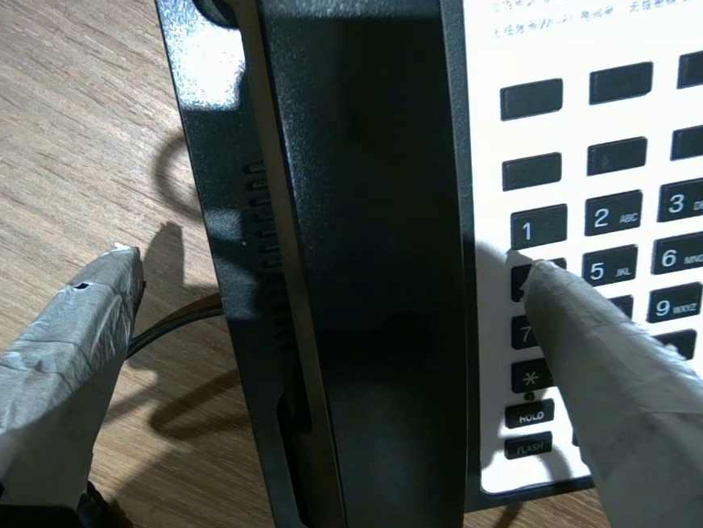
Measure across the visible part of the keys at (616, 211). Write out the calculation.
True size ≈ 1.5 cm
Endpoints: (585, 218), (641, 207)
Size in pixels = √((641 − 585)² + (218 − 207)²) = 57 px
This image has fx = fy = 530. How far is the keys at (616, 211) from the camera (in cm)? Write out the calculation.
Distance = focal length × true size ÷ size in pixels = 530 × 1.5 ÷ 57 = 13.9 cm
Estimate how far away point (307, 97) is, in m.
0.103
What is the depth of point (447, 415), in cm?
12.6
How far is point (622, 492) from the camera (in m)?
0.098
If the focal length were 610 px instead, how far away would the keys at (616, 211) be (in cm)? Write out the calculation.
Distance = focal length × true size ÷ size in pixels = 610 × 1.5 ÷ 57 = 16.1 cm
